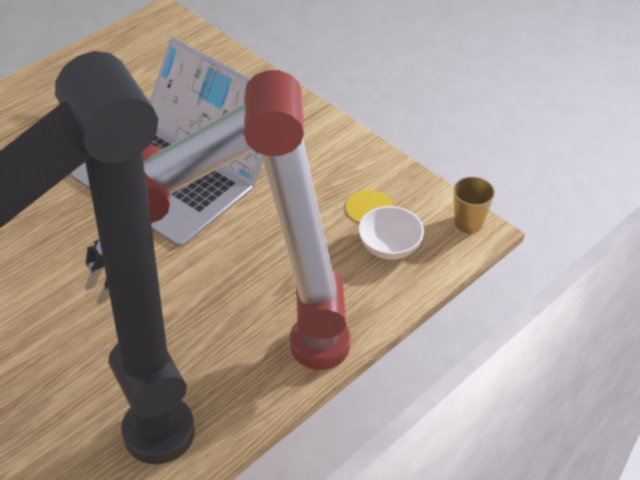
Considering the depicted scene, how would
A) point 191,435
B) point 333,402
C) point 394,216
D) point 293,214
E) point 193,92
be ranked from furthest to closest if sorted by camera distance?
point 333,402 > point 193,92 > point 394,216 > point 191,435 > point 293,214

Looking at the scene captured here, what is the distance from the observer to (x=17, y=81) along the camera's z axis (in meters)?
2.399

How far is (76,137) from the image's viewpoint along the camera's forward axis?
119.0 centimetres

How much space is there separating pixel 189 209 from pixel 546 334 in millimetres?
1022

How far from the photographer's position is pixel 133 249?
4.460 ft

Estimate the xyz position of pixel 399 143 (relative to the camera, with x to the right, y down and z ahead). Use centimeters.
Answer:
(26.8, -32.6, 342.7)

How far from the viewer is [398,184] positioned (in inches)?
85.53

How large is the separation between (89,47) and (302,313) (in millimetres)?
1097

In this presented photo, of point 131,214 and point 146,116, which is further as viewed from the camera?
point 131,214

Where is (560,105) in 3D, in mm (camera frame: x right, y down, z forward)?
(845, -472, 3568)

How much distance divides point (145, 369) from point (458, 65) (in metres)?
2.446

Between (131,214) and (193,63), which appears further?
(193,63)

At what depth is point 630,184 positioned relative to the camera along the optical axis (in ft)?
10.831

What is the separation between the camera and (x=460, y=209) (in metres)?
2.029

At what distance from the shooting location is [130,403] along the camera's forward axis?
157.3 cm

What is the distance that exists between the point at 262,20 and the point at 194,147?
2.506m

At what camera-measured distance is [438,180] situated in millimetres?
2182
